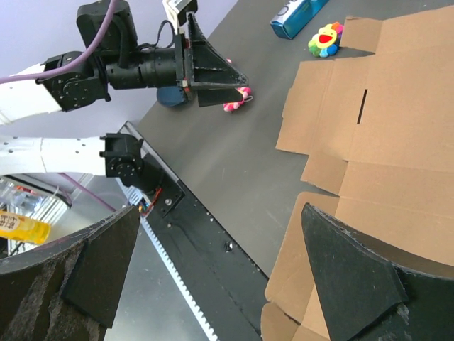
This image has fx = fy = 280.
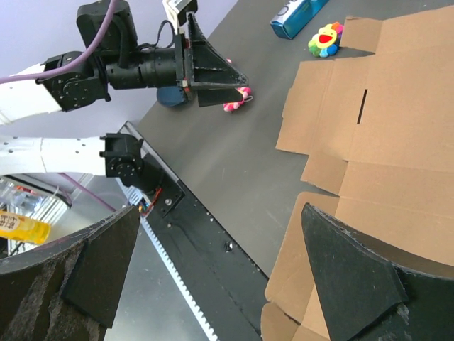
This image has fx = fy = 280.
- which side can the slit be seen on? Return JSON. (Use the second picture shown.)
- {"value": "right"}
